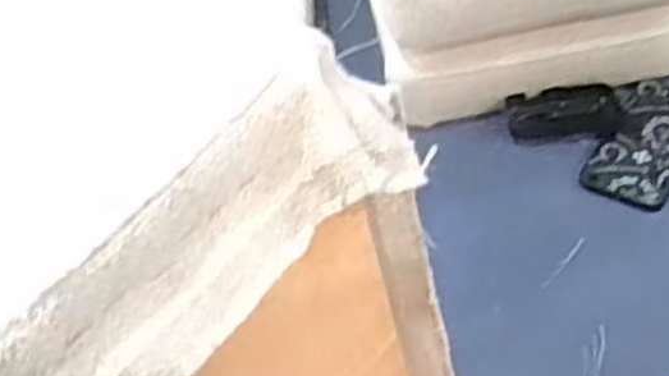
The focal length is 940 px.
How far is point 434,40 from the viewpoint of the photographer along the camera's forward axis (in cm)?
87.0

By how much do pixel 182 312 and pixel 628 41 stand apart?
2.272 feet

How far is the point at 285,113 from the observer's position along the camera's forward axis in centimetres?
35.7

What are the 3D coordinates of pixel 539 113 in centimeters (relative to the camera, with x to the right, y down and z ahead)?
(20.4, -7.4, 91.5)

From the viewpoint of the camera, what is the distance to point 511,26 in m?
0.874

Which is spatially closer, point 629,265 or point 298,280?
point 298,280

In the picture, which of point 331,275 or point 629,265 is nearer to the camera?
point 331,275

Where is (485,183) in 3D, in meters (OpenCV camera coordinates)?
(0.137, -0.004, 0.840)

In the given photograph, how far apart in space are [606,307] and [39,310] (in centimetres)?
57.2

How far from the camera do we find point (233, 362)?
0.384 metres

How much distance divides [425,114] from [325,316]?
19.90 inches

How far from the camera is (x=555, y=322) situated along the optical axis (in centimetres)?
75.9

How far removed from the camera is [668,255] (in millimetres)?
803

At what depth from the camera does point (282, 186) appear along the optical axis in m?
0.366

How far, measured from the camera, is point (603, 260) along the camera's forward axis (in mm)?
801

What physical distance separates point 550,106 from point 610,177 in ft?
0.347

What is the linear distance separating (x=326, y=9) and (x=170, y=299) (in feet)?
2.752

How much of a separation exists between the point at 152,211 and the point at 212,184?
26mm

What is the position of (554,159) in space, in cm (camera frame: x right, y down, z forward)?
(20.8, -2.7, 86.9)

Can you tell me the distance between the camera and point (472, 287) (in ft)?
2.535
